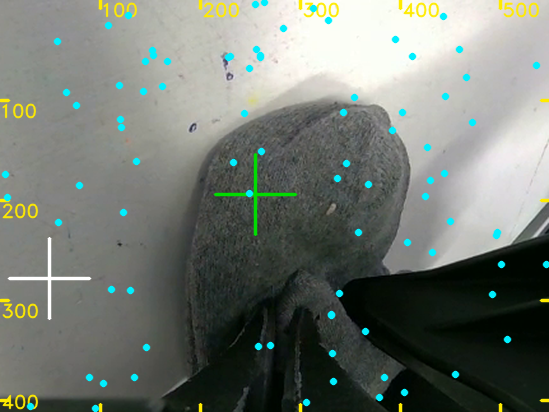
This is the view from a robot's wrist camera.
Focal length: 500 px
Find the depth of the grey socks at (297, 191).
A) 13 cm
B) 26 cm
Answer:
A
